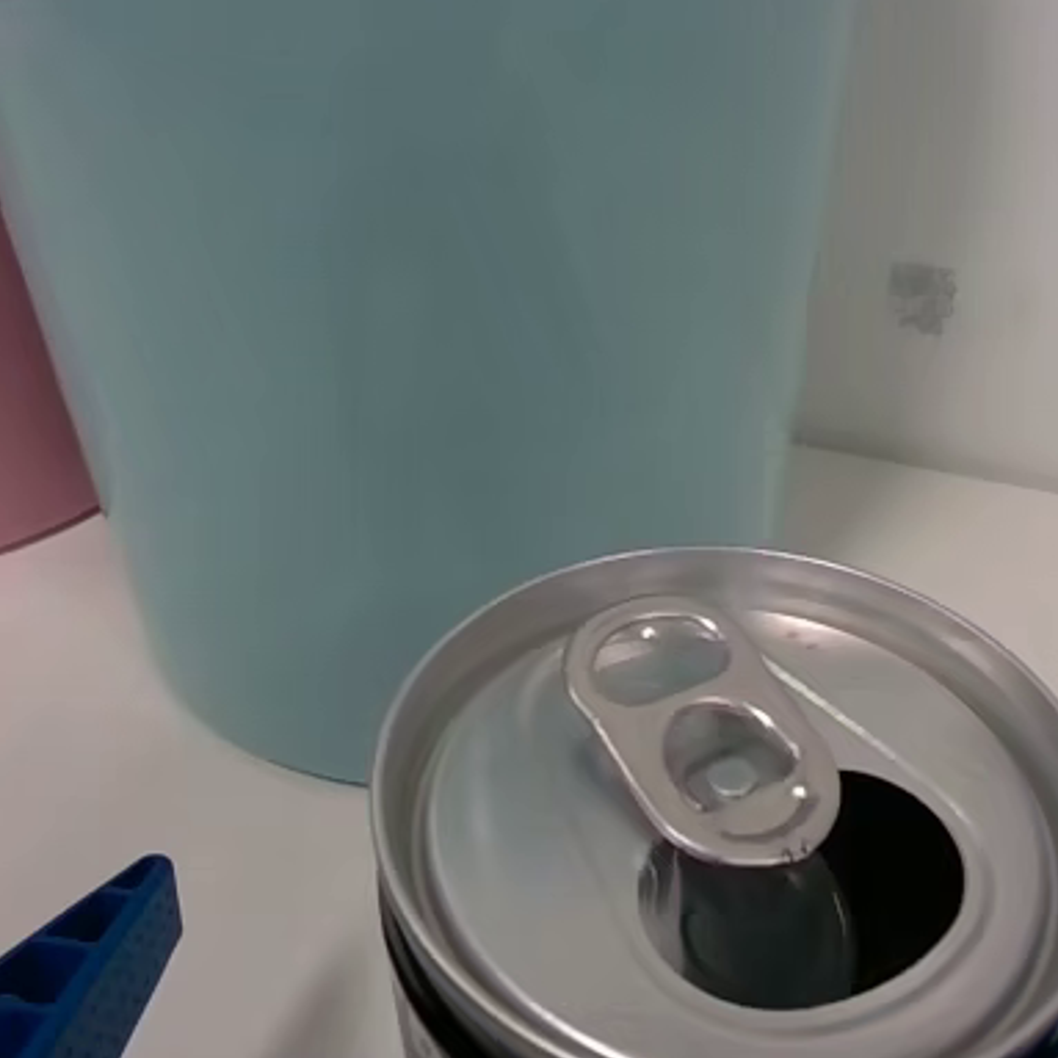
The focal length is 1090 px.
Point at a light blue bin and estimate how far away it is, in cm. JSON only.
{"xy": [366, 169], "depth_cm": 13.9}
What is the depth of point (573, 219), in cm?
14.8
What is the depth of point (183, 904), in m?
0.19
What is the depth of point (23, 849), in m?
0.20
